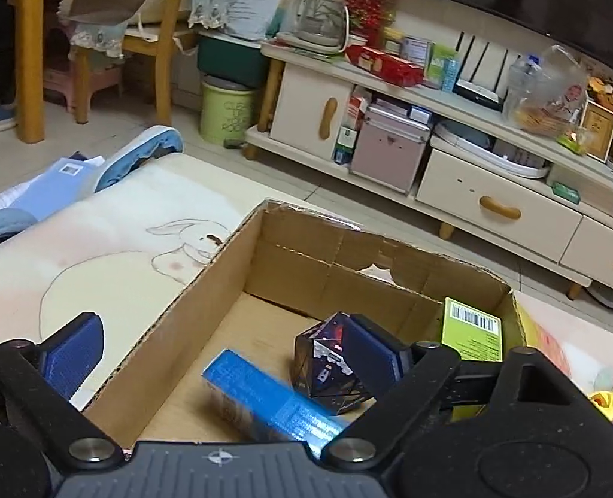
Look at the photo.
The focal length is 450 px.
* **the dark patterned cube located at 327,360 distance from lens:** 0.27 metres
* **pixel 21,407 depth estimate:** 0.07 metres
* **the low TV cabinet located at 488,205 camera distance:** 1.25 metres
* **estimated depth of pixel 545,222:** 1.22 metres
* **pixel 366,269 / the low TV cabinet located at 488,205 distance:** 1.05 metres
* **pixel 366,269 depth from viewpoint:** 0.34 metres
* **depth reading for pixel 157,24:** 1.33 metres
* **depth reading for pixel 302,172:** 1.53 metres
